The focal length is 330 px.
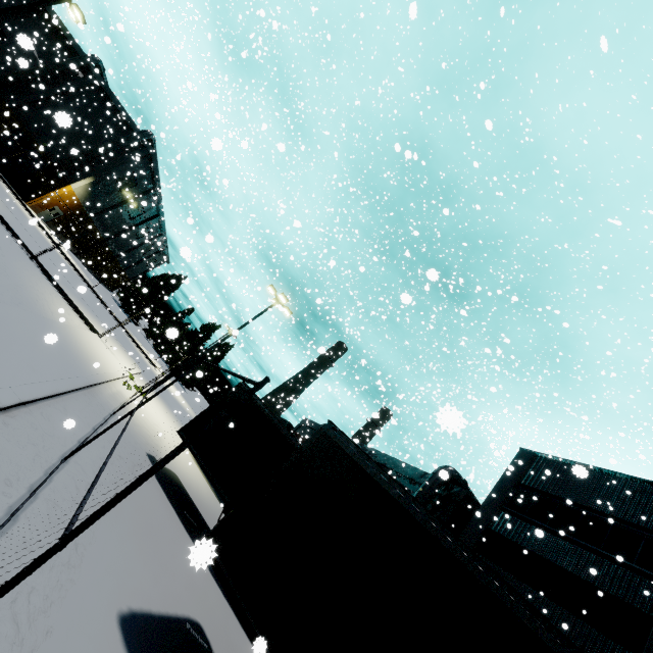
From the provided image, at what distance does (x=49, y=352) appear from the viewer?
909 cm

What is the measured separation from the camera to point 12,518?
13.3 ft

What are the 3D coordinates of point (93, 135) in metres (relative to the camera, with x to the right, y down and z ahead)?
(-28.87, -23.69, 40.44)

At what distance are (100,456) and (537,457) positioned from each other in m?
22.3

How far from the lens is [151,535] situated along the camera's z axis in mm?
7465

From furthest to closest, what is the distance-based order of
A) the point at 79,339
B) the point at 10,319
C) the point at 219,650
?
the point at 79,339 > the point at 10,319 > the point at 219,650

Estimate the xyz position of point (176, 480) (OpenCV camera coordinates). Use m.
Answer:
(-5.81, 5.93, 12.60)

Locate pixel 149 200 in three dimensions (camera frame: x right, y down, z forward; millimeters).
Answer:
(-29448, -20961, 54312)

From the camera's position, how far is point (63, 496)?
5.32 m

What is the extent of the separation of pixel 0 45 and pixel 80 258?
2914 centimetres

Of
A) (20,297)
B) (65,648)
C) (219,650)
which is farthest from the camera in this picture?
(20,297)

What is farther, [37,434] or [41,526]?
[37,434]

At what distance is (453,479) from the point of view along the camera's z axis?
21.7 metres

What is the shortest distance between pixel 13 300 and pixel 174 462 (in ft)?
28.3

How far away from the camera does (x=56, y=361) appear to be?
907cm

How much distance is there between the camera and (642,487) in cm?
1523

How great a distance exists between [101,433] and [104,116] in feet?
167

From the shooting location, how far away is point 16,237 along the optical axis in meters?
17.9

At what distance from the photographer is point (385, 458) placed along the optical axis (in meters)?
28.5

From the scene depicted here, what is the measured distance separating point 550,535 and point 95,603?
750 inches

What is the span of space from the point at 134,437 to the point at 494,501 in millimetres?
18966

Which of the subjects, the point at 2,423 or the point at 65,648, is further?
the point at 2,423
